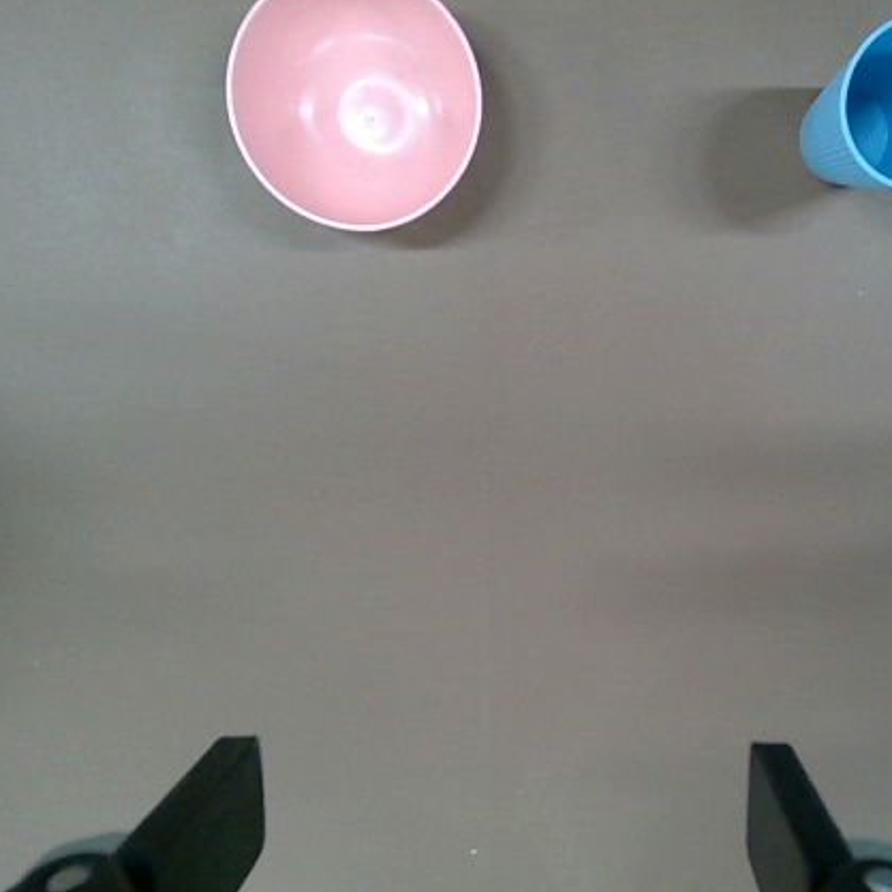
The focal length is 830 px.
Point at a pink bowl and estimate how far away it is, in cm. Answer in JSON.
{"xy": [351, 80], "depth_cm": 46.7}
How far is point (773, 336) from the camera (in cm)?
51.7
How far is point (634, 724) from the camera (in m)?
0.570
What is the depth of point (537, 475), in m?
0.530
